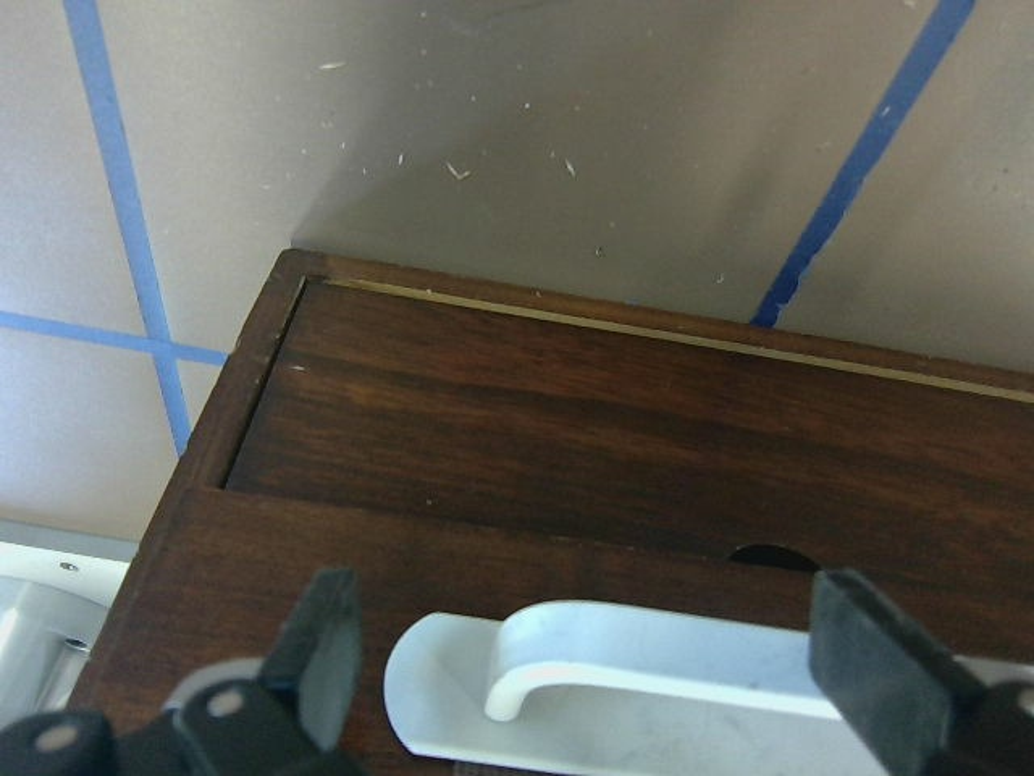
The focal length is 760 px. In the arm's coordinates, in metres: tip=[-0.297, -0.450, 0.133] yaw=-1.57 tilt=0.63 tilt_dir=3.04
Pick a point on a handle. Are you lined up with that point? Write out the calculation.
Handle: at (590, 649)
Spot straight below the gripper: (584, 569)
Gap right in the image ≈ 0.002 m
Gap up in the image ≈ 0.003 m
Image right, in the arm's axes = (cos(yaw), sin(yaw)) = (cos(-1.57), sin(-1.57)) = (0.001, -1.000)
Image up, in the arm's axes = (-sin(yaw), cos(yaw)) = (1.000, 0.001)
Move = gap right · image right + gap up · image up = 0.002 · (0.001, -1.000) + 0.003 · (1.000, 0.001) = (0.003, -0.002) m
Target = tip + move = (-0.297, -0.450) + (0.003, -0.002) = (-0.294, -0.452) m
Length of the move = √(0.003² + (-0.002)²) = 0.004 m
Lined up (within 0.02 m)? 0.004 < 0.02, so yes
